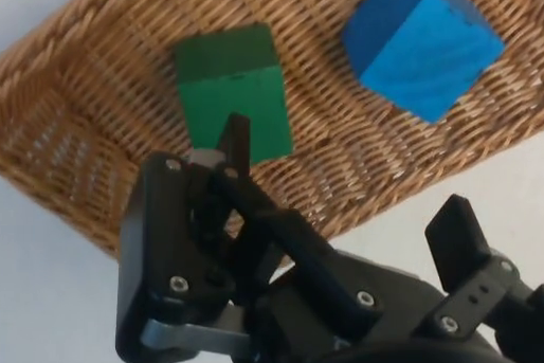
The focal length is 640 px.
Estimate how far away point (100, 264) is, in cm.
46.2
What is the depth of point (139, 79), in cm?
34.7
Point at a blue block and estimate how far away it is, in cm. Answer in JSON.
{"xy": [424, 50], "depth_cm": 28.9}
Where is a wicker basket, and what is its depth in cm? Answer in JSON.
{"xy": [41, 126], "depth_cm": 34.1}
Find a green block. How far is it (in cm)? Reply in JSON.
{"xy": [233, 85], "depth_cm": 29.4}
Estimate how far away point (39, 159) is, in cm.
33.6
